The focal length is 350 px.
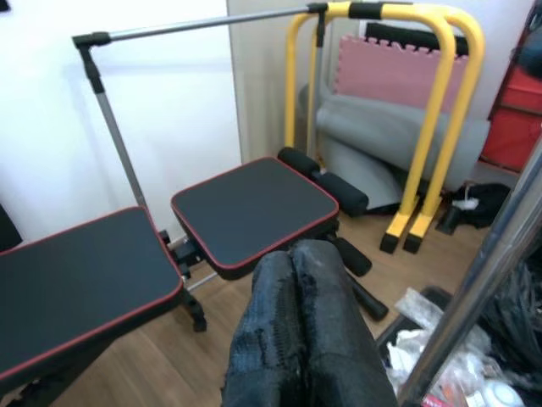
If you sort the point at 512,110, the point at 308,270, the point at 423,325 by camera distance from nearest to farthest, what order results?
1. the point at 308,270
2. the point at 423,325
3. the point at 512,110

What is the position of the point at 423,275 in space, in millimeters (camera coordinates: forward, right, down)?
(1074, 463, 227)

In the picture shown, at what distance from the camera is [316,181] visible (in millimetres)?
791

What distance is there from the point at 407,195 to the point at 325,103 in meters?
0.435

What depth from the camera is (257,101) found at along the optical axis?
1270 mm

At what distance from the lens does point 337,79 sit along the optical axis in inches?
57.17

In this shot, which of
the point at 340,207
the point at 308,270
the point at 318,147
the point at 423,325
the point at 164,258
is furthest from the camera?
the point at 318,147

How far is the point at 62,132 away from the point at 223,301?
62.2 cm

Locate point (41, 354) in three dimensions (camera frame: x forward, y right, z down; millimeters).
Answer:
(472, -328, 210)

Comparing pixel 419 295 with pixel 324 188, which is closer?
pixel 324 188

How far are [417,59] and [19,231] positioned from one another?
1.316 meters

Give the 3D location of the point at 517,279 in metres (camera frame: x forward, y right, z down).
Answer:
(0.765, 0.543, 0.170)

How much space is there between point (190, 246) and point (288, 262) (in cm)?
61.4

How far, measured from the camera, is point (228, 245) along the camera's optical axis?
24.97 inches

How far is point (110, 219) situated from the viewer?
0.712 m

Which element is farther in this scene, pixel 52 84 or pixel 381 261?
pixel 381 261

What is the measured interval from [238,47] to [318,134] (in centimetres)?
44.0

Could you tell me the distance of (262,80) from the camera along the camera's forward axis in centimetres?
124.7

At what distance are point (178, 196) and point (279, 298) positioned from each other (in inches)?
28.50

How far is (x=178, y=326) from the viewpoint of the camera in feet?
3.158

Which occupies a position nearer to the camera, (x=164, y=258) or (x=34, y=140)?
(x=164, y=258)

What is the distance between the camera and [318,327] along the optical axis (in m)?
0.067

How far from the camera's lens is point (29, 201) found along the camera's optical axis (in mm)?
802
